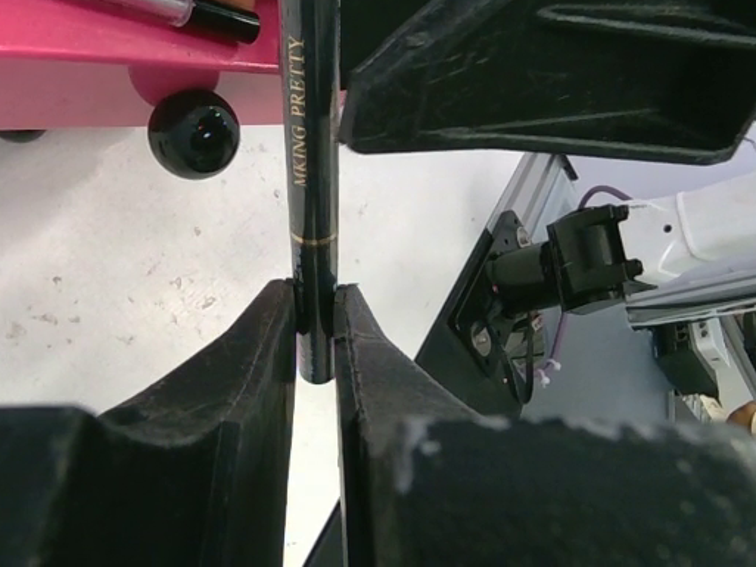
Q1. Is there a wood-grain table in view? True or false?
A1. False

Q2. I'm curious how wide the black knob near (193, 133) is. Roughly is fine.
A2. ~0.03 m

